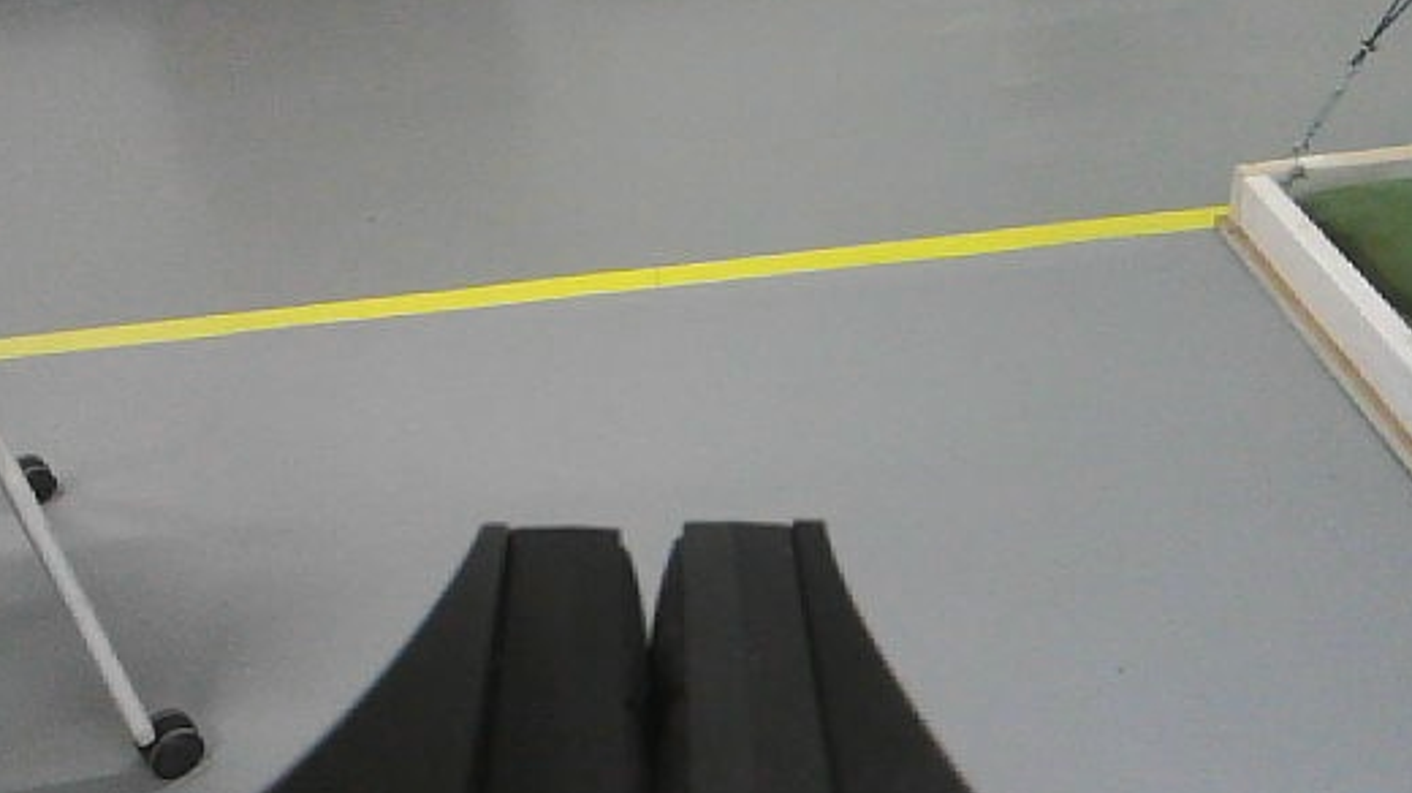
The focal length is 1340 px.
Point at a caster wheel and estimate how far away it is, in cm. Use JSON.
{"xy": [175, 753], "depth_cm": 120.6}
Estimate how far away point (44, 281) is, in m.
2.067
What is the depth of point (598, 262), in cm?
191.6
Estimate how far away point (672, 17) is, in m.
2.685
